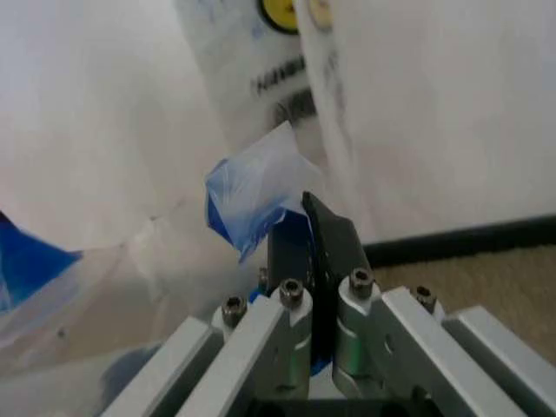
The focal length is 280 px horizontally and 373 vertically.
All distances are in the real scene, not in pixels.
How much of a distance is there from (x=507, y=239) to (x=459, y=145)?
0.580 ft

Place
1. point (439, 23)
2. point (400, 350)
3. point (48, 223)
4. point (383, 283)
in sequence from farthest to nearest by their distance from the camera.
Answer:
point (48, 223)
point (383, 283)
point (439, 23)
point (400, 350)

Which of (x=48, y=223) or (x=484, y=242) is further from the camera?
(x=48, y=223)

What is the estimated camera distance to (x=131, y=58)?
0.417 m

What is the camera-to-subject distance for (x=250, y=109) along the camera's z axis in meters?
0.411

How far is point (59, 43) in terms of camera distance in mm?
424

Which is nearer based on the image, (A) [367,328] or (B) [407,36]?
(A) [367,328]

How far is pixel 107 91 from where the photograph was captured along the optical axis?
45.3 centimetres

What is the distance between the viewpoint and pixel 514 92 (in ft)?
1.177

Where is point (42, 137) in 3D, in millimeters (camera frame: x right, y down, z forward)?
(-441, -103, 528)

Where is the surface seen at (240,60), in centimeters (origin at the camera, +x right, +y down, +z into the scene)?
(-4.6, -15.0, 37.4)

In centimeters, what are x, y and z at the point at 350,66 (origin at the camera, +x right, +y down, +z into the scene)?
(10.1, -14.4, 37.5)

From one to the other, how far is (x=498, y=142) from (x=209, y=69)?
410 millimetres

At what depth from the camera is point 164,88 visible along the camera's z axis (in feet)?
1.419

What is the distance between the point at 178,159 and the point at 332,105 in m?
0.275

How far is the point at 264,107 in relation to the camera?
41.0 cm

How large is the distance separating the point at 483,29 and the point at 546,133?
0.156 m

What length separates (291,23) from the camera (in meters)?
0.356

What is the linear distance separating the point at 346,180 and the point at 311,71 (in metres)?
0.150

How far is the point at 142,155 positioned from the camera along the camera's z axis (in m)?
0.508

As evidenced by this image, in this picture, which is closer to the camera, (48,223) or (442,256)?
(442,256)

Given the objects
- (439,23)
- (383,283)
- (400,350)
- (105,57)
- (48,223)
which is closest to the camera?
(400,350)

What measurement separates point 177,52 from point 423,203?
425 mm
